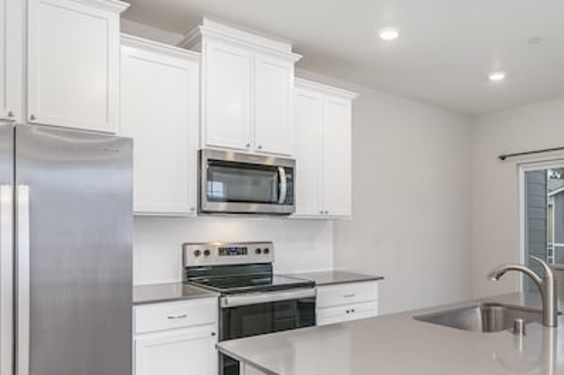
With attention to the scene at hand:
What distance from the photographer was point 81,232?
2.27 m

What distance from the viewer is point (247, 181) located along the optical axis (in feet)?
10.6

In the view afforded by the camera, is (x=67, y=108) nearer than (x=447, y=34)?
Yes

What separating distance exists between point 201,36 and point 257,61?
41cm

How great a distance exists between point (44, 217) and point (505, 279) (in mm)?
4703

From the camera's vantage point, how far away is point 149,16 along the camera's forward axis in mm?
3190

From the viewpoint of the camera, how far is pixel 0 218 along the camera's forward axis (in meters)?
2.08

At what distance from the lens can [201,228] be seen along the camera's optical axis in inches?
134

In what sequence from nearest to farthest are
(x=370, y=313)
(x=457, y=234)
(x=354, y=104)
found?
(x=370, y=313) → (x=354, y=104) → (x=457, y=234)

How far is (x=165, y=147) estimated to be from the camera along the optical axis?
296 centimetres

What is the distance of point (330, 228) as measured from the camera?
13.7 ft

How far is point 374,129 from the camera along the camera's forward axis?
15.1 feet

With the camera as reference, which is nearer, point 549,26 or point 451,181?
point 549,26

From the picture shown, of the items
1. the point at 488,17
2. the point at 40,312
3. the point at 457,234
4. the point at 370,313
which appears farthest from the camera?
the point at 457,234

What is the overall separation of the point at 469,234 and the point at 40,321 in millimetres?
4769

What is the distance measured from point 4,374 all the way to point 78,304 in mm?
402

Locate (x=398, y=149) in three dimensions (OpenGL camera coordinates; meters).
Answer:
(1.24, 0.39, -4.80)

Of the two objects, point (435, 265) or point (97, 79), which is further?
point (435, 265)

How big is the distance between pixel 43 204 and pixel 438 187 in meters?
4.14

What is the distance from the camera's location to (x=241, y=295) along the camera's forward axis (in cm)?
287

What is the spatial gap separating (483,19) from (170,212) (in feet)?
7.88

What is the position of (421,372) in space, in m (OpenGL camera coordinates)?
(0.41, -0.54, -1.28)

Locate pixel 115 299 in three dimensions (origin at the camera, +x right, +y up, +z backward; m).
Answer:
(-0.83, -0.57, -2.34)
